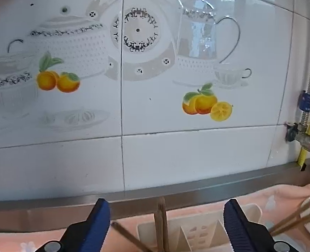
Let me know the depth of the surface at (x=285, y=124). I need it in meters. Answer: It's 0.441 m away.
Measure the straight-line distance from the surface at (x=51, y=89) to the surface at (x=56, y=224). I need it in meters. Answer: Around 0.238 m.
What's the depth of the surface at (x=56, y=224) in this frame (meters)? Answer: That's 0.350 m.
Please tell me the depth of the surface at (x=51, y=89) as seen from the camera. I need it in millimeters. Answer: I'd estimate 297 mm.
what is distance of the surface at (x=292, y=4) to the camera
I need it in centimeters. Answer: Close to 33.7 cm.
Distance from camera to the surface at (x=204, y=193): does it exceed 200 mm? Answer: Yes.
